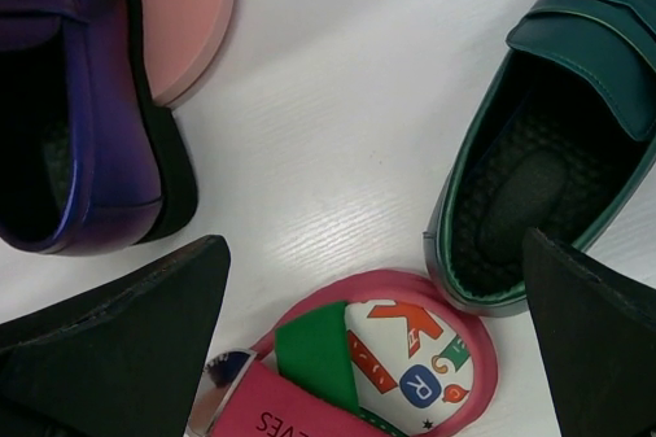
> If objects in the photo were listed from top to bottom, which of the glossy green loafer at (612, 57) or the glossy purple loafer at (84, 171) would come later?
the glossy purple loafer
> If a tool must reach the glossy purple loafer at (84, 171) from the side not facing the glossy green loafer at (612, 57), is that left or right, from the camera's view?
left
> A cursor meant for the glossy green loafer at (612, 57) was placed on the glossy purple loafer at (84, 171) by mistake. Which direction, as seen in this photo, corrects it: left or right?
right
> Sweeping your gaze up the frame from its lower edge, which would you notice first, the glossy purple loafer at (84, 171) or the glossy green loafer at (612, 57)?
the glossy purple loafer
